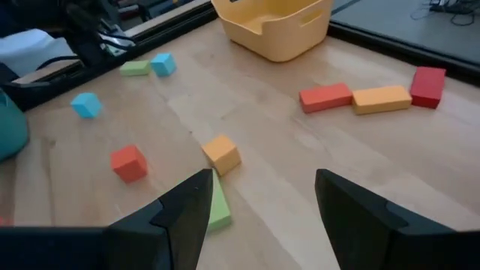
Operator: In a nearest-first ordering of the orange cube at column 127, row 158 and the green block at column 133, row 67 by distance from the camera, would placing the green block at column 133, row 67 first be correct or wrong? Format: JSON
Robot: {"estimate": "wrong"}
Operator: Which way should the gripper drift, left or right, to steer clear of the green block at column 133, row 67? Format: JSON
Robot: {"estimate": "right"}
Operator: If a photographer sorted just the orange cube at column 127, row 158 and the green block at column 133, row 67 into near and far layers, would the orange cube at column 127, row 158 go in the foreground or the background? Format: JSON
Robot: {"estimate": "the foreground"}
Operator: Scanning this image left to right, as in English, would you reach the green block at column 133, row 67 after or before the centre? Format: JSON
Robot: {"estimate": "before"}
